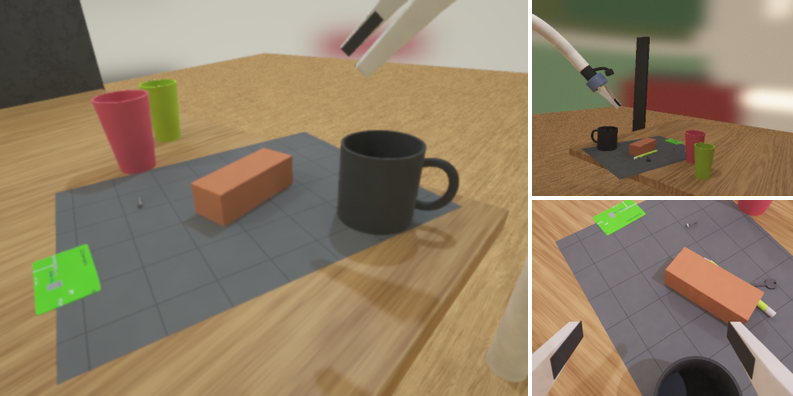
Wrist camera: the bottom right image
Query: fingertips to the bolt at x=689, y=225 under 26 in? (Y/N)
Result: Y
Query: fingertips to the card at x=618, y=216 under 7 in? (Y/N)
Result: N
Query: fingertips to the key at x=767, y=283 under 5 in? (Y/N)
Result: N
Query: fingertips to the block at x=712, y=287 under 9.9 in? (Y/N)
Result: Y
